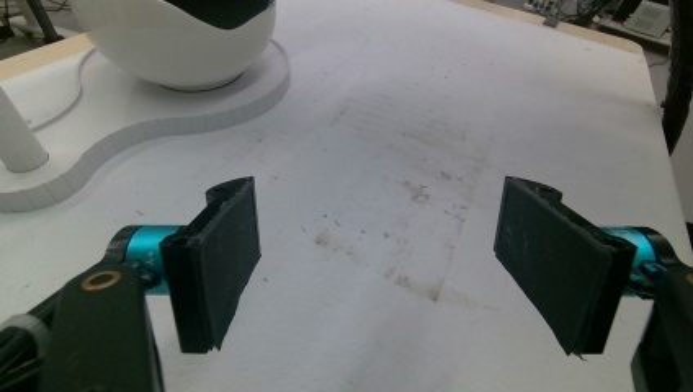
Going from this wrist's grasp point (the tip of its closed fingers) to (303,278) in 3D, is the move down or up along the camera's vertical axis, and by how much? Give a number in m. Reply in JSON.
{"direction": "down", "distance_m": 0.036}

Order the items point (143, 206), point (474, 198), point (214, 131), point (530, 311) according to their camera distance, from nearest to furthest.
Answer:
point (530, 311) → point (143, 206) → point (474, 198) → point (214, 131)

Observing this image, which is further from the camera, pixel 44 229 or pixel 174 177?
pixel 174 177

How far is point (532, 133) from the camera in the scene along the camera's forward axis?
1.006ft

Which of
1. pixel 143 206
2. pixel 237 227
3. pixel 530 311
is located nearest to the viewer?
pixel 237 227

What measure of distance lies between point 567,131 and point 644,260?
0.285 m

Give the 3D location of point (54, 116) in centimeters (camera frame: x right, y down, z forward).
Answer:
(-19.7, -5.4, 23.7)

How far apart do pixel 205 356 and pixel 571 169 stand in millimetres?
285

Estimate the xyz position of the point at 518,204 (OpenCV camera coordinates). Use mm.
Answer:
(50, 3, 102)

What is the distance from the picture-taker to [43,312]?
6.2 cm

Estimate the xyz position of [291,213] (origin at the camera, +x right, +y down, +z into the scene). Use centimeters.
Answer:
(-3.4, 1.0, 21.9)

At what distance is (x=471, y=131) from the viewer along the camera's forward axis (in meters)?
0.299

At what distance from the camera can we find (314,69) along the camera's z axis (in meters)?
0.343

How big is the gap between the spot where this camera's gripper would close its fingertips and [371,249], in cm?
9.6

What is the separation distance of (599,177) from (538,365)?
17.8 cm

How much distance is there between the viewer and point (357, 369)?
160 millimetres

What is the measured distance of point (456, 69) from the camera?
14.73 inches

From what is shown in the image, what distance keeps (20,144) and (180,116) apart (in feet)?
0.293

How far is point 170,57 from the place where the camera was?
9.14 inches

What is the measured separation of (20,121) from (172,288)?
0.644 ft

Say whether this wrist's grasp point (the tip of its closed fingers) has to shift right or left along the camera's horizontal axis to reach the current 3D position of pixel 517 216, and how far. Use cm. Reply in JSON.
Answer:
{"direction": "right", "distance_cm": 4.0}

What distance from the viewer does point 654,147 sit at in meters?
0.314

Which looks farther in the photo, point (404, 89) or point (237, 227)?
point (404, 89)

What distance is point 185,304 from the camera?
73 mm

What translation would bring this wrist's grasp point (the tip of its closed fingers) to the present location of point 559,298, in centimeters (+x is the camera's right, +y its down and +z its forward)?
(4.0, 1.6, -3.1)

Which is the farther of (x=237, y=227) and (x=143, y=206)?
(x=143, y=206)

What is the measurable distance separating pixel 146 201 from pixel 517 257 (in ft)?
0.669
